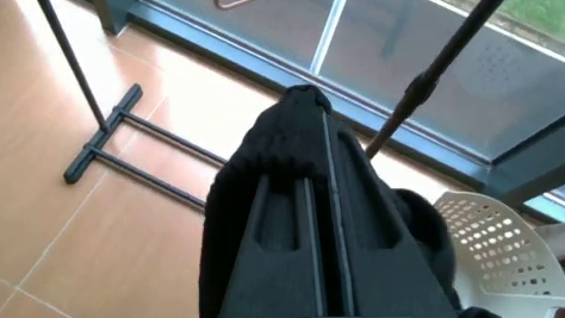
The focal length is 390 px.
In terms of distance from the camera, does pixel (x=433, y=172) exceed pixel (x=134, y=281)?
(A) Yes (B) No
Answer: (A)
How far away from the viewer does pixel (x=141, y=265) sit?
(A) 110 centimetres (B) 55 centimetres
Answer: (A)
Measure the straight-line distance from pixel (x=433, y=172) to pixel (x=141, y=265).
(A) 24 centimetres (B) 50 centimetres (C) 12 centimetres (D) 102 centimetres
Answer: (D)
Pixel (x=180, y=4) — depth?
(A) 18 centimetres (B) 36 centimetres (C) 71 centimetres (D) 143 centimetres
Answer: (D)
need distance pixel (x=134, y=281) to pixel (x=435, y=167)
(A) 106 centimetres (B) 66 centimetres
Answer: (A)
